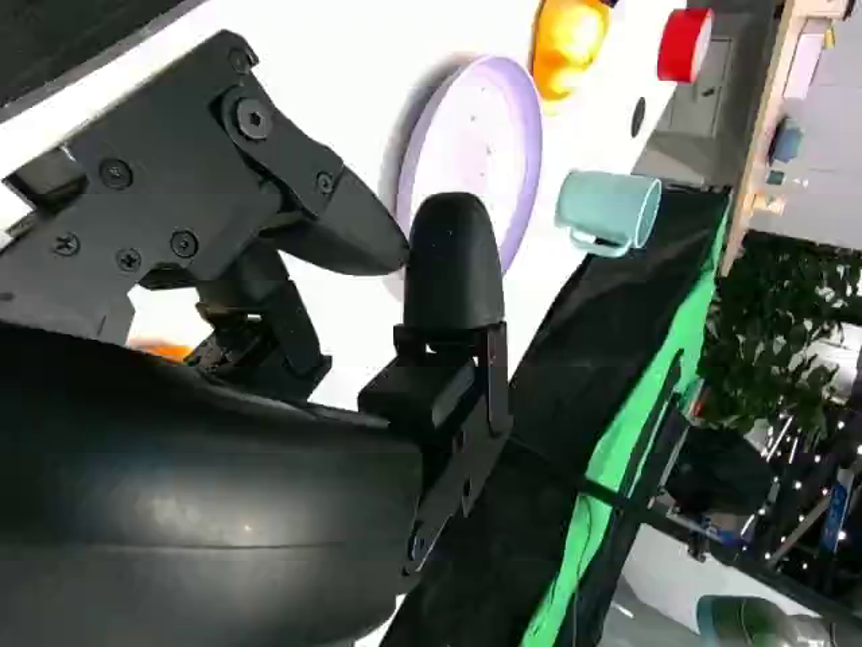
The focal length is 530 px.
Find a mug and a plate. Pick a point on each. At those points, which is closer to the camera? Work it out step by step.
Mug: at (606, 214), depth ≈ 56.9 cm
Plate: at (472, 150), depth ≈ 41.0 cm
Compare the depths: 41.0 < 56.9
Answer: plate
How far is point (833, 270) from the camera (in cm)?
352.1
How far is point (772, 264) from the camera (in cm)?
353.7
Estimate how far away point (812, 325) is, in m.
3.682
